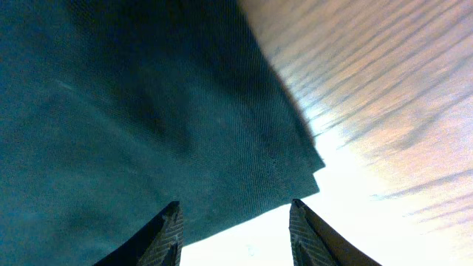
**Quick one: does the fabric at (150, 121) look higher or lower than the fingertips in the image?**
The fabric at (150, 121) is higher in the image.

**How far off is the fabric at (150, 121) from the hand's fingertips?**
The gap is 0.059m.

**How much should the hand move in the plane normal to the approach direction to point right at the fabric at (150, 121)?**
You'd move 0.039m to the left and 0.029m up.

